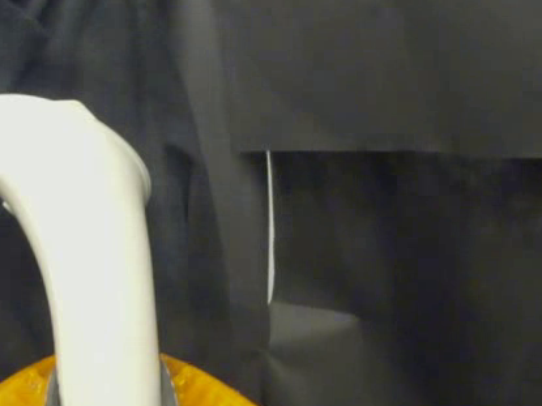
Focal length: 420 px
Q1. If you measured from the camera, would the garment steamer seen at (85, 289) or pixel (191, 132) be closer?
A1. the garment steamer seen at (85, 289)

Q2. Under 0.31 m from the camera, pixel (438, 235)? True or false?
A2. false

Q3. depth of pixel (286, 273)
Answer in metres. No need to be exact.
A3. 0.97 m

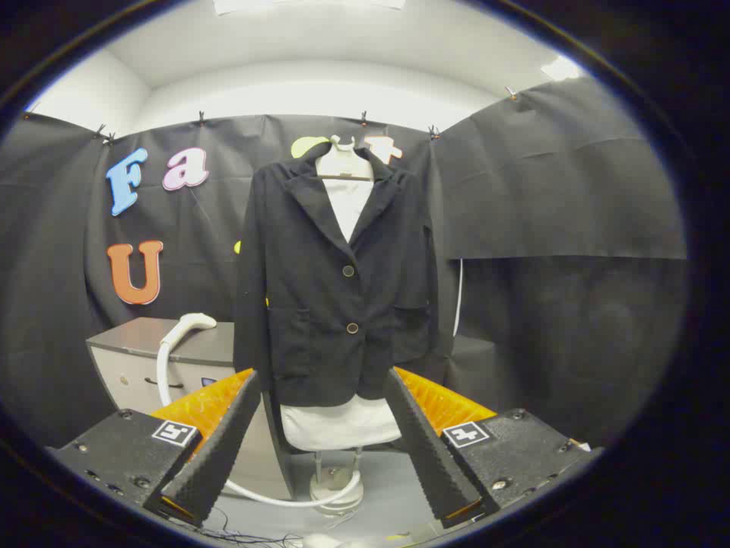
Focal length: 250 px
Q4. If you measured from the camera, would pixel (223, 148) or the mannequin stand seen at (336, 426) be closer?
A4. the mannequin stand seen at (336, 426)

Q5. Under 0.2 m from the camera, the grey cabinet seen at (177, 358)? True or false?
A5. false

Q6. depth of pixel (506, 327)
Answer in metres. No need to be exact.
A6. 0.88 m

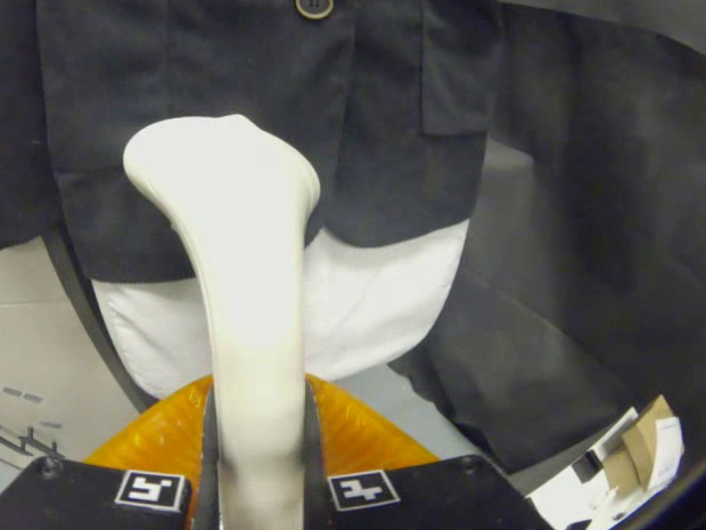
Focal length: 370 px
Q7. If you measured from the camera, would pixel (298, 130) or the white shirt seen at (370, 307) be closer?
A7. pixel (298, 130)

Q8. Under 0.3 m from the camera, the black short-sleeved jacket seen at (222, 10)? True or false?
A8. true

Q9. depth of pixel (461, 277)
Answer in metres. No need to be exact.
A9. 1.06 m

